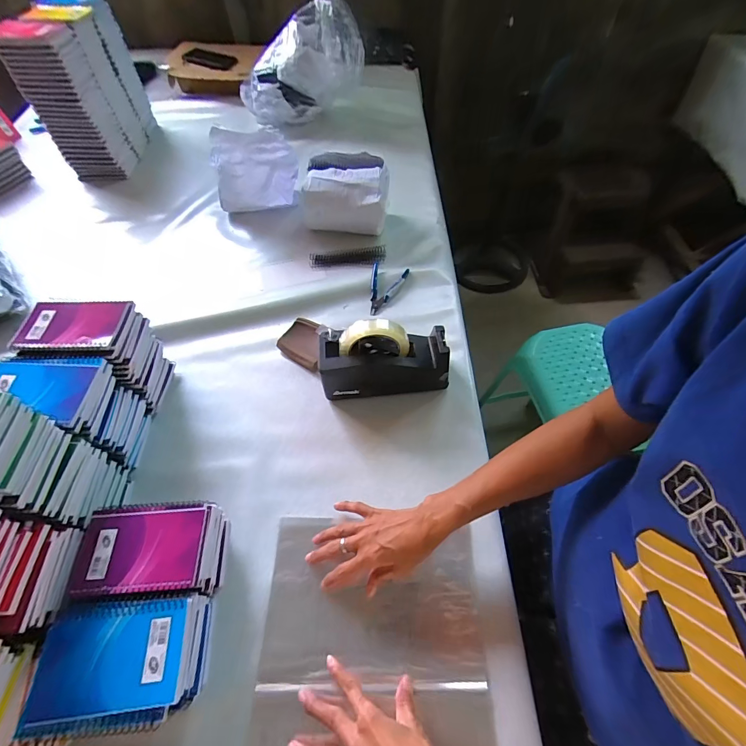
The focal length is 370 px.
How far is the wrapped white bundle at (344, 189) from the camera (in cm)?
80.6
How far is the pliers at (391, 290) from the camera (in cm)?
74.0
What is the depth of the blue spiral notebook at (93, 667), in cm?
36.2
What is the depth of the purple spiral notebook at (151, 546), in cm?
41.9
